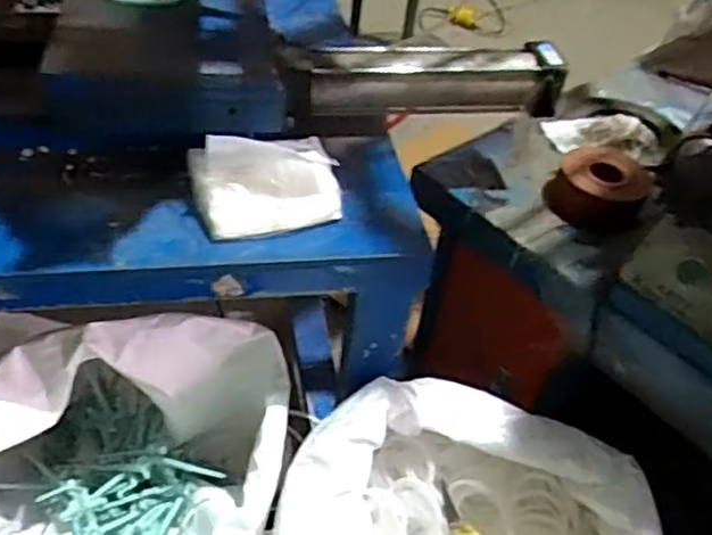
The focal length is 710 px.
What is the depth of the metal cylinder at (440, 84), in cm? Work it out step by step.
Edges: (280, 77), (566, 77)
Real size ≈ 29.8 cm
Size in pixels = 566 - 280 = 286 px
Depth = focal length * real size / size in pixels = 710 * 29.8 / 286 = 74.0 cm
